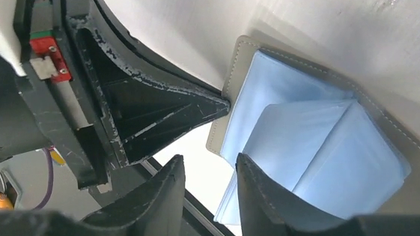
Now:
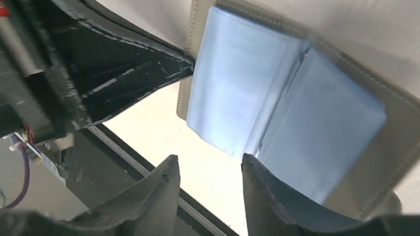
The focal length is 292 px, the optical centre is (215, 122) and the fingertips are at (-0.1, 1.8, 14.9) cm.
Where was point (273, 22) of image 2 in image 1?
[319, 70]
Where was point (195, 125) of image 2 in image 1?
[229, 157]
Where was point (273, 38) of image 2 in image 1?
[316, 86]
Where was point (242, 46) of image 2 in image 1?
[284, 91]
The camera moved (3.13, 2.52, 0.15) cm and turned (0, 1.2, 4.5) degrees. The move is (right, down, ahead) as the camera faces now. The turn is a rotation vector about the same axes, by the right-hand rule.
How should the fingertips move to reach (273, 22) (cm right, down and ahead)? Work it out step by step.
Match in image 1: (319, 70)
Lens distortion: small
With the camera's turn undone = (319, 70) rotated by (0, -1.2, -4.5) degrees = (308, 63)
Disparity in y = 63 - 22 = 41 px
Pixels from centre = 63 - 122 = -59 px
Depth = (focal length * move down - pixels from centre * move ahead) / disparity = (292 * 2.52 - (-59) * 0.15) / 41 = (735.84 - (-8.85)) / 41 = 744.69 / 41 = 18.2 cm
Right of the camera = (x - centre x) * depth / focal length = (273 - 215) * 18.2 / 292 = 3.6 cm
Down from the camera = (y - centre y) * depth / focal length = (22 - 122) * 18.2 / 292 = -6.2 cm
From the fingertips = (right, down, depth) - fingertips = (3.6, -6.2, 18.2) - (-0.1, 1.8, 14.9) = (3.7, -8.0, 3.3) cm
Between the fingers? no
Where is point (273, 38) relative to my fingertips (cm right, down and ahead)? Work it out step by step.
Match in image 1: (316, 86)
Lens distortion: small
With the camera's turn undone = (316, 86) rotated by (0, -1.2, -4.5) degrees = (306, 79)
Disparity in y = 79 - 38 = 41 px
Pixels from centre = 79 - 122 = -43 px
Depth = (focal length * move down - pixels from centre * move ahead) / disparity = (292 * 2.52 - (-43) * 0.15) / 41 = (735.84 - (-6.45)) / 41 = 742.29 / 41 = 18.1 cm
Right of the camera = (x - centre x) * depth / focal length = (273 - 215) * 18.1 / 292 = 3.6 cm
Down from the camera = (y - centre y) * depth / focal length = (38 - 122) * 18.1 / 292 = -5.2 cm
From the fingertips = (right, down, depth) - fingertips = (3.6, -5.2, 18.1) - (-0.1, 1.8, 14.9) = (3.7, -7.0, 3.2) cm
Between the fingers? no
